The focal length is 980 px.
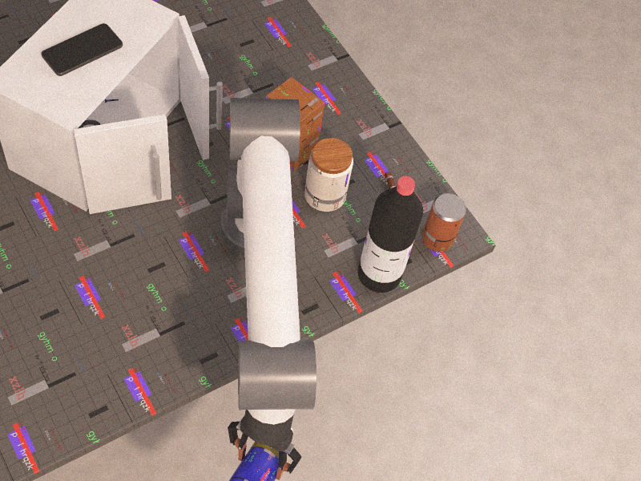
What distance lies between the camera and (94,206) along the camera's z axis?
1930 millimetres

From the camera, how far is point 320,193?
1951 mm

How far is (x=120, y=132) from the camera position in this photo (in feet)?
5.779

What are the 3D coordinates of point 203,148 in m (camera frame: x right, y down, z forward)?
(-0.240, -0.189, 2.011)

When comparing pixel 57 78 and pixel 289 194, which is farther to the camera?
pixel 57 78

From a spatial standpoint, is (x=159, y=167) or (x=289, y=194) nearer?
(x=289, y=194)

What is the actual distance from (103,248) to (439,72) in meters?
1.628

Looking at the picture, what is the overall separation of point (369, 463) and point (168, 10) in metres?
1.240

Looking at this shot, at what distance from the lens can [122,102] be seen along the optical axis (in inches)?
82.32

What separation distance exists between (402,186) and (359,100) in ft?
1.789

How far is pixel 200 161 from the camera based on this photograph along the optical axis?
80.47 inches

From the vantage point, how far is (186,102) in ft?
6.748

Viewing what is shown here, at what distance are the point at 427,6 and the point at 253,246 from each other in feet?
6.842

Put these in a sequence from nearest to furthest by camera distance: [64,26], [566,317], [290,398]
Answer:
[290,398]
[64,26]
[566,317]

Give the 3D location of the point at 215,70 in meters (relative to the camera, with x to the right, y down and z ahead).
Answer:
(-0.235, -0.379, 2.179)

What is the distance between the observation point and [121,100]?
2093mm

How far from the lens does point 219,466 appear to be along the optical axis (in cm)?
244.0
